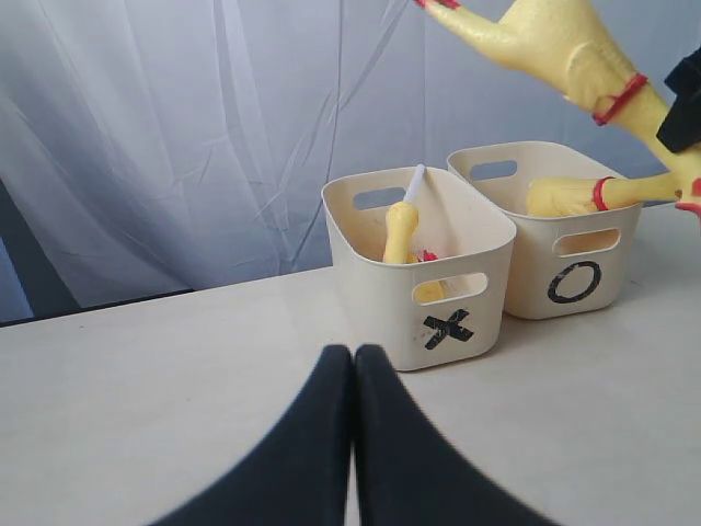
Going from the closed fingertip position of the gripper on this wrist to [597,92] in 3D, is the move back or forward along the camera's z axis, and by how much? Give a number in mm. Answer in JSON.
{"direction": "forward", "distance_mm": 347}

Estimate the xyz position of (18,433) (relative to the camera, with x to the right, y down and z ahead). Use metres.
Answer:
(-0.329, 0.194, 0.542)

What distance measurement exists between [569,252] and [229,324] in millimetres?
414

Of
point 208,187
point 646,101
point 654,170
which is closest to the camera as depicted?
point 646,101

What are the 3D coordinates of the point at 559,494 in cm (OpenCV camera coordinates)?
(17.4, 21.2, 45.2)

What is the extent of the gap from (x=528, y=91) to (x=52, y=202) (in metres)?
0.800

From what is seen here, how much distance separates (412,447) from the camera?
0.253 ft

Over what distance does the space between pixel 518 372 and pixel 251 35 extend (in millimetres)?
551

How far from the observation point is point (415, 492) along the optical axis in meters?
0.065

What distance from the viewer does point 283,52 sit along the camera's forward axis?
0.763m

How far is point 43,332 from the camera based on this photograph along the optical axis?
689 millimetres

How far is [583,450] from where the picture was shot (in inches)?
19.23

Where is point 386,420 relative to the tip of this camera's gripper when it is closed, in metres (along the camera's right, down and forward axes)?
(0.004, -0.003, -0.035)

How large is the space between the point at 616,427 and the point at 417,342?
197mm

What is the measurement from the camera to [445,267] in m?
0.513

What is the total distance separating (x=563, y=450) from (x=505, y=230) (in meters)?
0.219

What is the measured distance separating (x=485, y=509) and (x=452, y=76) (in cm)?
84.1

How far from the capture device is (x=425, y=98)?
2.782ft

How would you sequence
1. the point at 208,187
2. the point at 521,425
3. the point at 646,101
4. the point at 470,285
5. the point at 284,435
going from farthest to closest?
the point at 208,187, the point at 470,285, the point at 521,425, the point at 646,101, the point at 284,435

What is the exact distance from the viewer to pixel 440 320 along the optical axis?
0.550 meters

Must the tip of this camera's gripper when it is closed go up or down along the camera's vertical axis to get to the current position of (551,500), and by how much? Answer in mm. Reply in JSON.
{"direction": "down", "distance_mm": 183}

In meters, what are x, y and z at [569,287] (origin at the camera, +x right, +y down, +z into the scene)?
(0.256, 0.057, 0.632)

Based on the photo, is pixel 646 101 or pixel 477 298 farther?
pixel 477 298

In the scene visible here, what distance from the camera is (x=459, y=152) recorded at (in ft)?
2.555

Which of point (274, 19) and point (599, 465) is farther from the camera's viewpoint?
point (274, 19)

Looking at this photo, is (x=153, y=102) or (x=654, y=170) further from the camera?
(x=654, y=170)

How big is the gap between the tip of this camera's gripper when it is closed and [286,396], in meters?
0.470
